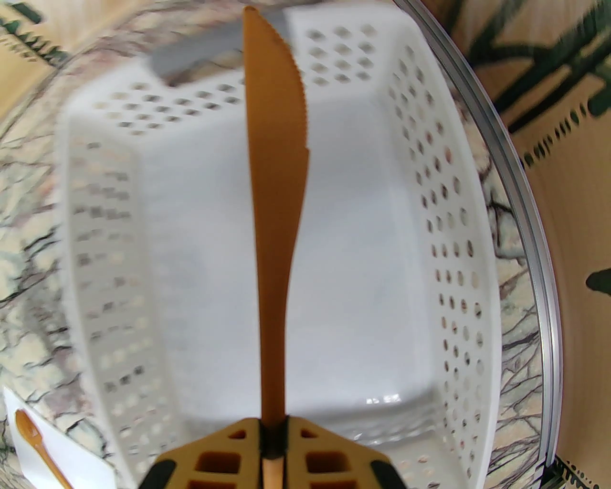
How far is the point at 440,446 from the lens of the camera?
17.4 centimetres

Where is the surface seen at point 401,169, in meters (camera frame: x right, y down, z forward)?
(0.083, -0.051, 0.196)

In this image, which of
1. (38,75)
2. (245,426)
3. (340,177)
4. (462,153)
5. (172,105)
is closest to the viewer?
(245,426)

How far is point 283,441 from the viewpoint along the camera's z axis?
0.083 m

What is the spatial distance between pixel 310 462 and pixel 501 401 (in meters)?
0.223

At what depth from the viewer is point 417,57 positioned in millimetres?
128

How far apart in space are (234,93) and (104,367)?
18.0cm

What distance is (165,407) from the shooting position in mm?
196

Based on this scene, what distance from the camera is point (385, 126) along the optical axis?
197 mm

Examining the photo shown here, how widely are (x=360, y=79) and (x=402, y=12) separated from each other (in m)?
0.063

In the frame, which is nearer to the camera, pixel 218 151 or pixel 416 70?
pixel 416 70

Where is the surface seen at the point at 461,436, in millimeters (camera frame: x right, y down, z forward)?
(113, 114, 141)

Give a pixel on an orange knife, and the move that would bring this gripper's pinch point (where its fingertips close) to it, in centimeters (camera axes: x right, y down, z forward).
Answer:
(277, 191), offset (-0.2, -6.1, -2.1)

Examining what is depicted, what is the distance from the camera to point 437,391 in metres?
0.186

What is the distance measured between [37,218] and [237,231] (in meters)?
0.213

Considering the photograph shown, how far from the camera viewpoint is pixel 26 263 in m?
0.249

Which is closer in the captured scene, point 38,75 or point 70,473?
point 70,473

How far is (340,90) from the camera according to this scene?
0.190 m
